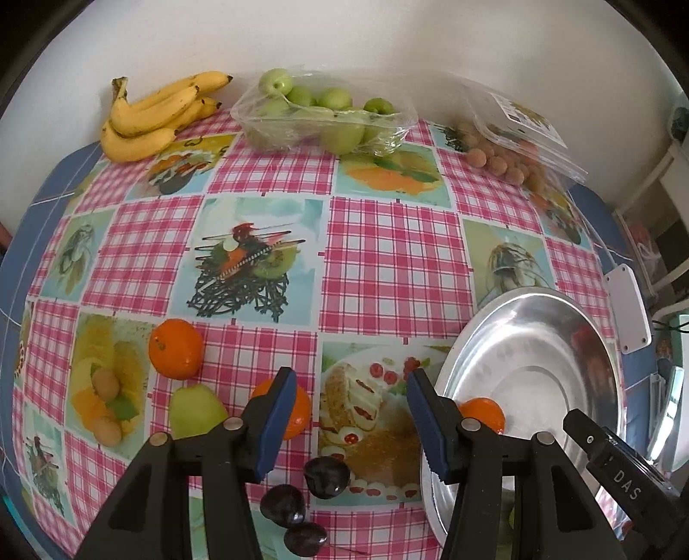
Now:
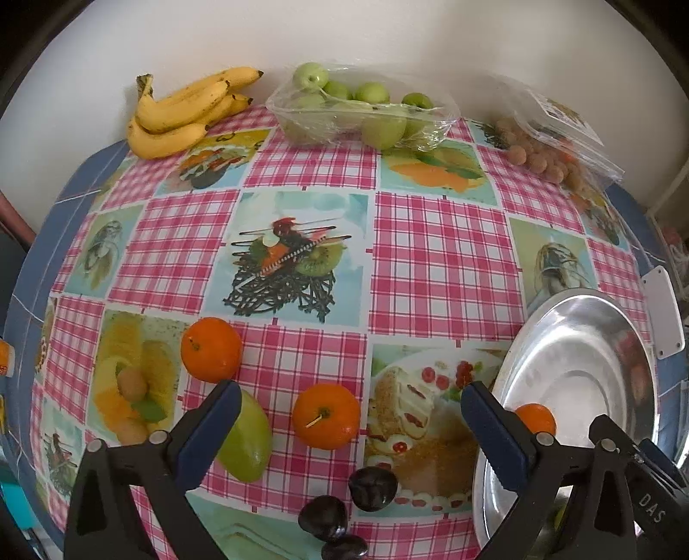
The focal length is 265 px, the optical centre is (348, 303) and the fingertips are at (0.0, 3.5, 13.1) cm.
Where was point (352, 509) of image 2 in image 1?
[309, 498]
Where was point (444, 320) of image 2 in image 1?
[392, 318]
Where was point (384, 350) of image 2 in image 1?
[334, 347]
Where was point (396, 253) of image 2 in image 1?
[347, 256]
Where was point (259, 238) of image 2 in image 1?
[220, 242]
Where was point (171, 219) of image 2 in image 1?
[139, 224]
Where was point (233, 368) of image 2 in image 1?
[196, 366]
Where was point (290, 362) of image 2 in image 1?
[247, 360]
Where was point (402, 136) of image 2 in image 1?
[360, 142]
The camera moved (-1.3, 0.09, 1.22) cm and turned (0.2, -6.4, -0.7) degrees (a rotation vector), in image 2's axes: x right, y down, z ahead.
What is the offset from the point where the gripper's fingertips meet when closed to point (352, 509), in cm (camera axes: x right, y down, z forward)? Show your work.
Match in image 1: (309, 498)
Lens distortion: too large to triangulate
Depth ≈ 12.4 cm
Right of the camera ≈ 0.2 cm
Down from the camera ≈ 12.4 cm
From the fingertips = (right, down, depth) − fingertips = (0.2, 12.4, 12.4) − (0.0, 3.5, 13.1) = (0.2, 8.9, -0.7) cm
If I closed now, would that point be between the fingertips? no
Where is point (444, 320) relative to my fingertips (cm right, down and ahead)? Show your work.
Match in image 1: (392, 318)
Lens distortion: too large to triangulate
Depth ≈ 16.8 cm
Right of the camera ≈ 6.3 cm
Down from the camera ≈ 1.1 cm
From the fingertips = (right, down, depth) − fingertips = (6.3, 1.1, 16.8) − (0.0, 3.5, 13.1) = (6.3, -2.4, 3.7) cm
If I closed now, would that point be between the fingertips? no
